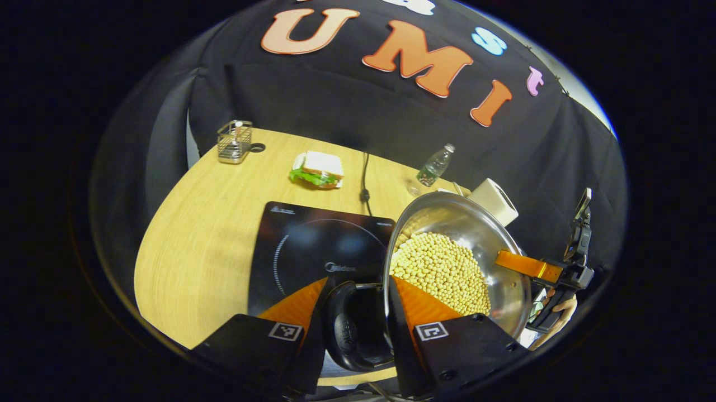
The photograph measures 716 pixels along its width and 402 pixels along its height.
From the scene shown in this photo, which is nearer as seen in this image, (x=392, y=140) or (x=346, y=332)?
(x=346, y=332)

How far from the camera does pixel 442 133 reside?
55.8 cm

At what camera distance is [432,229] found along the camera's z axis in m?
0.229

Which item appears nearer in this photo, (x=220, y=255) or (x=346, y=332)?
(x=346, y=332)

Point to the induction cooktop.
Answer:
(313, 251)

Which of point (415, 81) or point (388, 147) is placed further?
point (388, 147)

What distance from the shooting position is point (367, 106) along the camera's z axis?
1.663ft

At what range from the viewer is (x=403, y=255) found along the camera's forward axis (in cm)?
18.7

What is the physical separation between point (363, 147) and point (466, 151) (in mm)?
419

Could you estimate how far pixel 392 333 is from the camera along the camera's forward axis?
0.225 ft

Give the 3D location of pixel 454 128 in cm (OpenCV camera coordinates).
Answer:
(35.2, -31.6, 53.8)

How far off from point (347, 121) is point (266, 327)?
630 millimetres

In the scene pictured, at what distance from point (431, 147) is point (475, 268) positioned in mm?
539

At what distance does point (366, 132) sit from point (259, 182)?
0.410 meters

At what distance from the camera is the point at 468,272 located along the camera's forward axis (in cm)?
20.9

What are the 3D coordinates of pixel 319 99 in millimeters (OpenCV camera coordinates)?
(-132, -392, 488)

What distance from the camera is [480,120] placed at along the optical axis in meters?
0.491

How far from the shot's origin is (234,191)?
0.310 metres
